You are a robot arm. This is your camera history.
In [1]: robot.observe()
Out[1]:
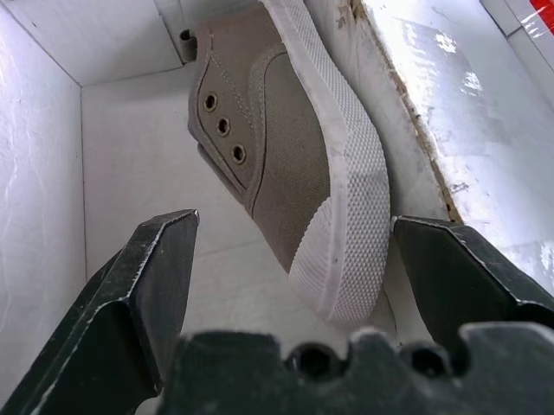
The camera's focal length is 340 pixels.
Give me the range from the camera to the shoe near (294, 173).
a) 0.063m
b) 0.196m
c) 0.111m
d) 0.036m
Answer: c)
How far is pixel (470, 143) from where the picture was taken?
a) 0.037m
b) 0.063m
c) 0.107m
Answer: c)
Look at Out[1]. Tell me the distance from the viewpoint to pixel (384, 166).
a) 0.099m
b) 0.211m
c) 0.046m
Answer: a)
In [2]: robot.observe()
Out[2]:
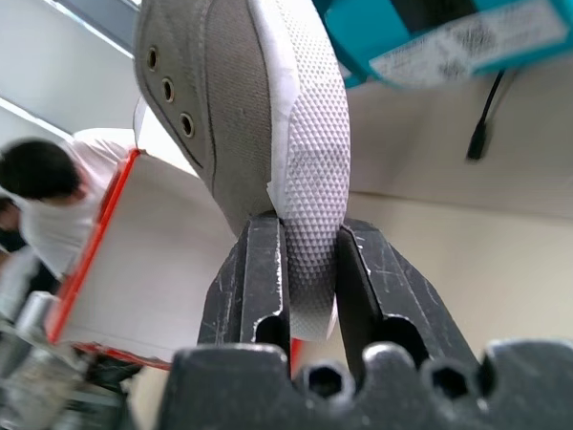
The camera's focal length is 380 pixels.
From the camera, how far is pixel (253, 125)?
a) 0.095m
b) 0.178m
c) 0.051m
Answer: a)
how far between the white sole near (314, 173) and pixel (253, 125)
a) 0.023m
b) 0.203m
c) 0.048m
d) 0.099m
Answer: a)
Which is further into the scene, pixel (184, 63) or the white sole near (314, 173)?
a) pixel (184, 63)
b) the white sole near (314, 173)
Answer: a)
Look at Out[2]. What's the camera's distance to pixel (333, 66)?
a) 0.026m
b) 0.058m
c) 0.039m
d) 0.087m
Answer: d)
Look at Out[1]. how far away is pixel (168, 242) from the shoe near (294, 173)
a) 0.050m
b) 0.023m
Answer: a)
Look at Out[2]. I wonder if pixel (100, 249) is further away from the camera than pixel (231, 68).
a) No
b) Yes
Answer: b)
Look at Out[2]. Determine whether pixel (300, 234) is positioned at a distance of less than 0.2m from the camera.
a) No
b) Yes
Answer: b)
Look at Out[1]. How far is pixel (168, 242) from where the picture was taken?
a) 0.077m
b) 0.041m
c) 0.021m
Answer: a)
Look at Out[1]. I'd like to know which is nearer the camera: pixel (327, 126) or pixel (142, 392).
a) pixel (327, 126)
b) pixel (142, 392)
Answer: b)
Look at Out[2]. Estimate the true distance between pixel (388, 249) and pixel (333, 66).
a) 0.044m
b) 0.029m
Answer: a)
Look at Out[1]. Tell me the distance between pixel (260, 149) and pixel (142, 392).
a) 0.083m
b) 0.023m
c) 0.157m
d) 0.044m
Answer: a)
